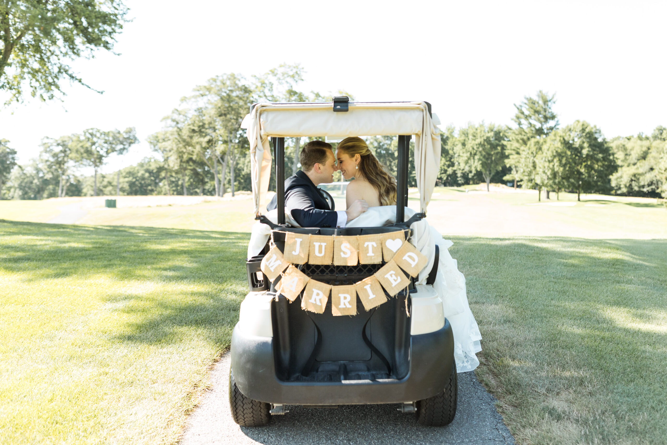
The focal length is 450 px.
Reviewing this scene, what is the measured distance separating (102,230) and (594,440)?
12.2 meters

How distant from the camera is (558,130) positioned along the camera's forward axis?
127ft

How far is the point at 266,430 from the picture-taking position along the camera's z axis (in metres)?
2.54

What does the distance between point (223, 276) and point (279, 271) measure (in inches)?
154

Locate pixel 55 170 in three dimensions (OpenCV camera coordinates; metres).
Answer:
(-41.36, -7.66, 66.31)

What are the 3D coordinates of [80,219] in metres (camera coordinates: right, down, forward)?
(-15.13, -0.16, 26.66)

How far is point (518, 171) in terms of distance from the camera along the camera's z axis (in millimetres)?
46562

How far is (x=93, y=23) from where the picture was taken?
1284 centimetres

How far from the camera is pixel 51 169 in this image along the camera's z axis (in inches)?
2591

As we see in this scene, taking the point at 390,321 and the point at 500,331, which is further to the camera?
the point at 500,331

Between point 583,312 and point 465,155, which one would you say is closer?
point 583,312

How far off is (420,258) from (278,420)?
51.3 inches

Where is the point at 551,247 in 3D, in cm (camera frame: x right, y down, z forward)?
(387, 44, 792)

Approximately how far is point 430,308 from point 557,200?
4101 cm

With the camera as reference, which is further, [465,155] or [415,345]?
[465,155]

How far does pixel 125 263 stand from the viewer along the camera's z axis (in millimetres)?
6672

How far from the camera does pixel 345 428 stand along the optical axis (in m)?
2.54

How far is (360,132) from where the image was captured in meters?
2.31

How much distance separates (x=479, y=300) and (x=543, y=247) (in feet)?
11.8

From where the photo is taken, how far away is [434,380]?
2297 mm

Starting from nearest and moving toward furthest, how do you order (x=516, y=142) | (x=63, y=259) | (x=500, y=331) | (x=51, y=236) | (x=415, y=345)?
(x=415, y=345) < (x=500, y=331) < (x=63, y=259) < (x=51, y=236) < (x=516, y=142)

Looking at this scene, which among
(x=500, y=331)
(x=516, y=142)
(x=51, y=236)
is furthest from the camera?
(x=516, y=142)

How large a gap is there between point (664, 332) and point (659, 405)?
1.70 meters
